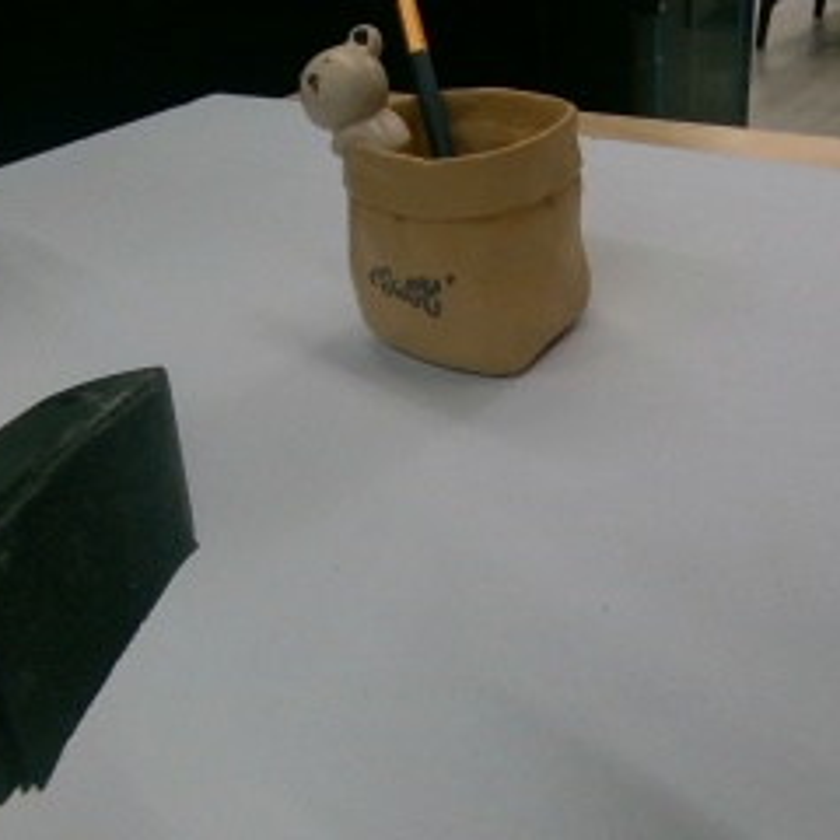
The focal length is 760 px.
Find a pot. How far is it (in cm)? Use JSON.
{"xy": [470, 225], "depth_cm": 22.6}
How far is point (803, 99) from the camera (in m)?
2.61
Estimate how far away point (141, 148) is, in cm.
55.6
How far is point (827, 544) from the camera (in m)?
0.18
